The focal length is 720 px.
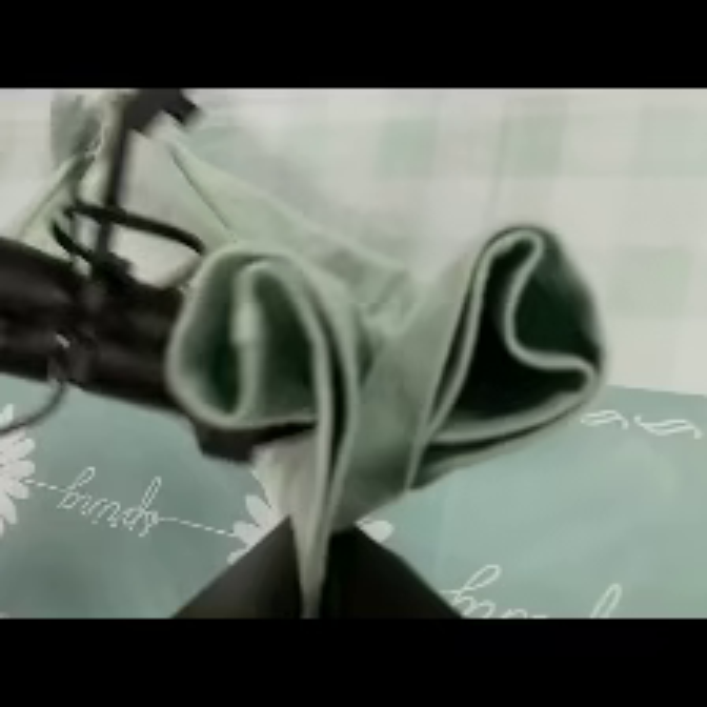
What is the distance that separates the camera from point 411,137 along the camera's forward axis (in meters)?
0.469

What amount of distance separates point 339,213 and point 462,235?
88 mm

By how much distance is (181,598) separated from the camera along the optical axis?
50.3 cm

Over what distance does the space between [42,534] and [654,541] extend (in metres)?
0.434

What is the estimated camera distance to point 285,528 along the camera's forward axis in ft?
0.591

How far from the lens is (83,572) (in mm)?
547

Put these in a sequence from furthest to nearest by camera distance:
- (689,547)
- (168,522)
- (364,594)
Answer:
(168,522) > (689,547) > (364,594)

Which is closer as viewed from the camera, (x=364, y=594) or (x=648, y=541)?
(x=364, y=594)

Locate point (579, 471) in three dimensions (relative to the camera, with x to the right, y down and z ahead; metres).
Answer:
(0.150, 0.044, 0.399)

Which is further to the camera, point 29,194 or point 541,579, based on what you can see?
point 29,194

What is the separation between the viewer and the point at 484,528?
41.9cm

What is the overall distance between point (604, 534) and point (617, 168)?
0.669ft

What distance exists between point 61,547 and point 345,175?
35.0 cm

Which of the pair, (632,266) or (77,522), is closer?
(632,266)

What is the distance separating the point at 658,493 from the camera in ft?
1.241

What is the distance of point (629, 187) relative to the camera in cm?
40.5

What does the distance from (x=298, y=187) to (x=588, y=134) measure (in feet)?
0.620

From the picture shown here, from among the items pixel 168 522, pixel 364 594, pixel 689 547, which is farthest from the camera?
pixel 168 522

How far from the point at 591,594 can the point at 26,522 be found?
1.379ft

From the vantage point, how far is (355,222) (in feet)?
1.578

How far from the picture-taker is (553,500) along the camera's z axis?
0.403m

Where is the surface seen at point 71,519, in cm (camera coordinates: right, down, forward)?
(-18.2, 9.8, 55.9)

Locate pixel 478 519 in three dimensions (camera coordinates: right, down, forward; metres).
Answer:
(0.100, 0.074, 0.421)
